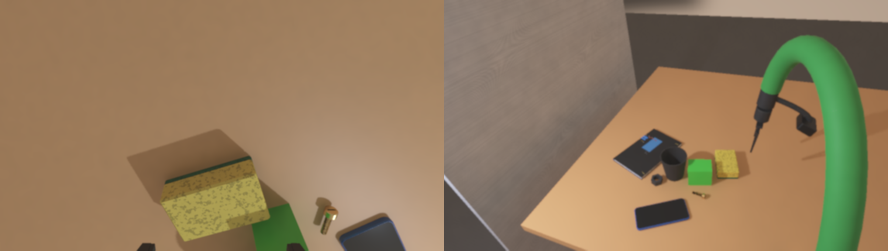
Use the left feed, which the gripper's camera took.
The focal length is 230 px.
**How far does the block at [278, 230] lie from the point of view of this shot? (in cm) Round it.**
Maybe 25 cm.

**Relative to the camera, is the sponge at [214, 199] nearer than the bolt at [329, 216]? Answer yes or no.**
Yes.

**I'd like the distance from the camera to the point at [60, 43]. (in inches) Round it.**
Estimated at 7 in.

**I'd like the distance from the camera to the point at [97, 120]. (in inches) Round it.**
8 in from the camera.

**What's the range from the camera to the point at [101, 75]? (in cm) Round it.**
20 cm or so.

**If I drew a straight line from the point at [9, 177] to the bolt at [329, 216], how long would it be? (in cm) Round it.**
Around 35 cm.

